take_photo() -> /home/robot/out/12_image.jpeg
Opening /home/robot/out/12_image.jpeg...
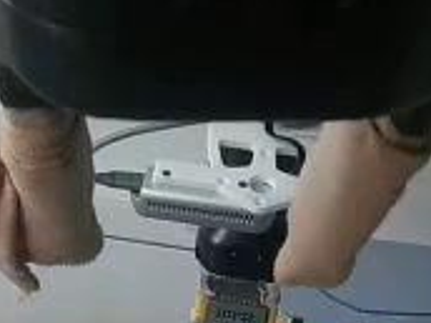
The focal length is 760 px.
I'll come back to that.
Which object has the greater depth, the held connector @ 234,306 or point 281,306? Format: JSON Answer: {"answer": "point 281,306"}
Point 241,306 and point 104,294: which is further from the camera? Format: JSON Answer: {"answer": "point 104,294"}
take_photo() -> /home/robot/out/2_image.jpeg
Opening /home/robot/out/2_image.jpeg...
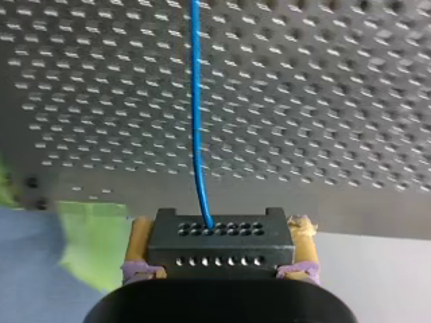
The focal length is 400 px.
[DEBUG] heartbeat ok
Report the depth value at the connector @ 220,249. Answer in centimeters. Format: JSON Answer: {"answer_cm": 10.8}
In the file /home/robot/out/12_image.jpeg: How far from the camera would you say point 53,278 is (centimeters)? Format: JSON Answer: {"answer_cm": 107.9}
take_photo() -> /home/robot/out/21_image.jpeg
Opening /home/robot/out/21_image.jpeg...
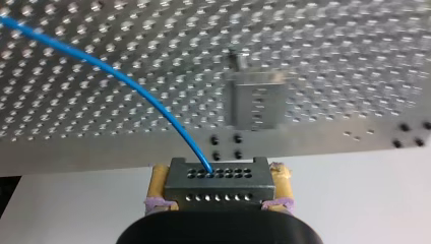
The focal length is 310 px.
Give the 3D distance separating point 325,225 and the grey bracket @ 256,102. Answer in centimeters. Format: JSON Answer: {"answer_cm": 55.9}
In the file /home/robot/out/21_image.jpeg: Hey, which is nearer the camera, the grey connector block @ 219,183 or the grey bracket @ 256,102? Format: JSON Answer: {"answer": "grey connector block"}
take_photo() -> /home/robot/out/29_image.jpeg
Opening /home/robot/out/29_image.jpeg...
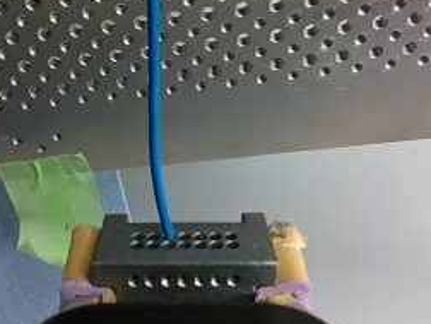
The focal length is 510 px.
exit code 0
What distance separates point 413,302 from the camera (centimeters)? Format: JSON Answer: {"answer_cm": 57.0}
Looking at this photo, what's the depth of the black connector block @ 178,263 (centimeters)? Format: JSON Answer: {"answer_cm": 10.8}
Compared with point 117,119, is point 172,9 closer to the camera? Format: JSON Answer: {"answer": true}
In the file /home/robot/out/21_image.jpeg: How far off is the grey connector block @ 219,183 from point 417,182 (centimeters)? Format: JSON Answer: {"answer_cm": 79.2}
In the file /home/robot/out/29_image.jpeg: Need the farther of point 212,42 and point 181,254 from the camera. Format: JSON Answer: {"answer": "point 212,42"}
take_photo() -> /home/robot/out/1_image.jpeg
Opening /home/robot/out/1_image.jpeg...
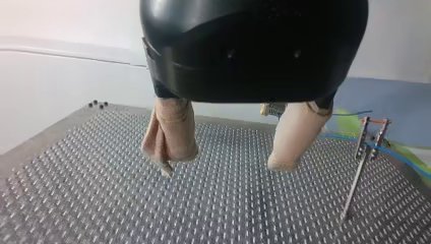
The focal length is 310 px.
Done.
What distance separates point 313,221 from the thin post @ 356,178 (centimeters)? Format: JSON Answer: {"answer_cm": 9.2}
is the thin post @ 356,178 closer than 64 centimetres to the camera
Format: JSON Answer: {"answer": true}
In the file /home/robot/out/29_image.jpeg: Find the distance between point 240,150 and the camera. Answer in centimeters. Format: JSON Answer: {"answer_cm": 37.8}
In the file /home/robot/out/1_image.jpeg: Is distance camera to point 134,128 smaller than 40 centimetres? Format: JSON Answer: {"answer": false}
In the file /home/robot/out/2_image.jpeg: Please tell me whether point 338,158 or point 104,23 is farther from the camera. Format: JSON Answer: {"answer": "point 338,158"}
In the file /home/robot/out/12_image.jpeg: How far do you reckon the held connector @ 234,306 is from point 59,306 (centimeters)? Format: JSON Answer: {"answer_cm": 57.6}
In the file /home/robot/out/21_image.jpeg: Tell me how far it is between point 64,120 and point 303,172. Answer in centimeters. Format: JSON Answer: {"answer_cm": 57.3}
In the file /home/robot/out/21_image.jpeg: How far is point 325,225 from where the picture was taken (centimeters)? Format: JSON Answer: {"answer_cm": 66.5}
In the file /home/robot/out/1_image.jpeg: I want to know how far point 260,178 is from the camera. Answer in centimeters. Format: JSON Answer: {"answer_cm": 57.1}
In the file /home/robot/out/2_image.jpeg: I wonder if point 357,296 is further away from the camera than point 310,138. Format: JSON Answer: {"answer": true}
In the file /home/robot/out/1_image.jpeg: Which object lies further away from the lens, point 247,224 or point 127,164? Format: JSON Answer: {"answer": "point 127,164"}
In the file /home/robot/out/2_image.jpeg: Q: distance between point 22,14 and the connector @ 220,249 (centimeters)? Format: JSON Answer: {"answer_cm": 26.3}
